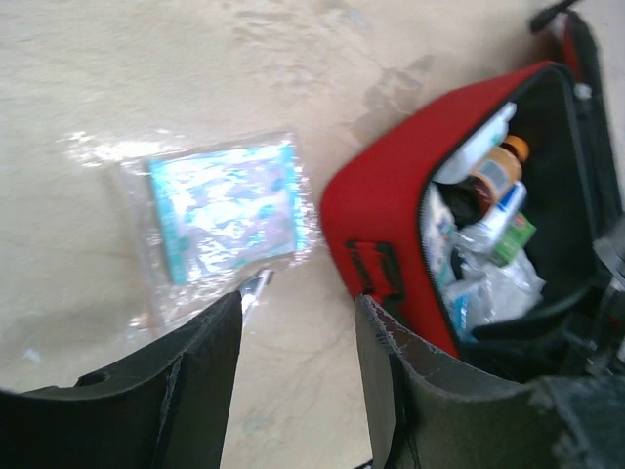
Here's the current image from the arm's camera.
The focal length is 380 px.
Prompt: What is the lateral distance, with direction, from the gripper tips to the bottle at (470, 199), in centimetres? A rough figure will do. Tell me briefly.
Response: Best guess: 13 cm right.

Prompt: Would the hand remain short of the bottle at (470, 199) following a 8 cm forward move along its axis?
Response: yes

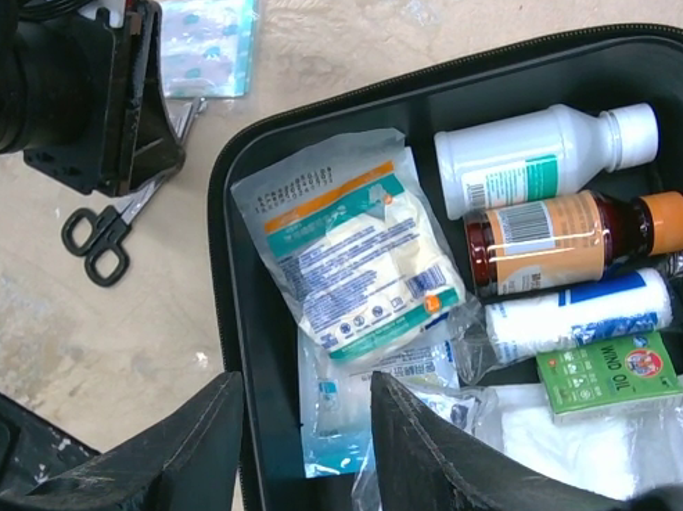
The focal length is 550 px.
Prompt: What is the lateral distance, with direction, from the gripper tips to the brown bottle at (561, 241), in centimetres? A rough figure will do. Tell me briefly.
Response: Best guess: 12 cm right.

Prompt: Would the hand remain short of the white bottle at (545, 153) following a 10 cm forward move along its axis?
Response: yes

